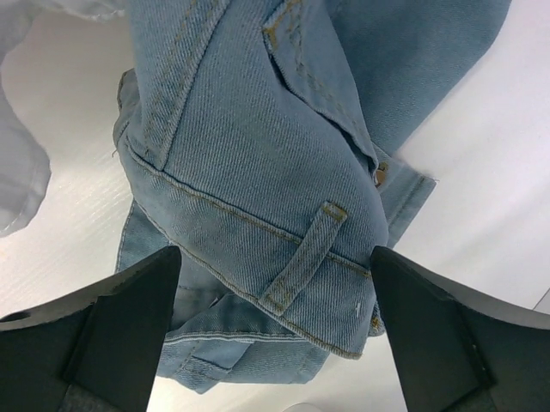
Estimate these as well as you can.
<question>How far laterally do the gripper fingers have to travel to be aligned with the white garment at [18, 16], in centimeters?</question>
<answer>About 17.3 cm left, I think.</answer>
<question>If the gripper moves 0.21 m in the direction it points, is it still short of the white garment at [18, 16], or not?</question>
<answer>no</answer>
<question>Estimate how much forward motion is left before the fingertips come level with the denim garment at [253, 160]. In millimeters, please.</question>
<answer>About 14 mm, forward only.</answer>
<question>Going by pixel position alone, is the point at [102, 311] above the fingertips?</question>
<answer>No.</answer>
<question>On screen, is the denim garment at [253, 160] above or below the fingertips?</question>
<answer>In the photo, the denim garment at [253, 160] is above the fingertips.</answer>
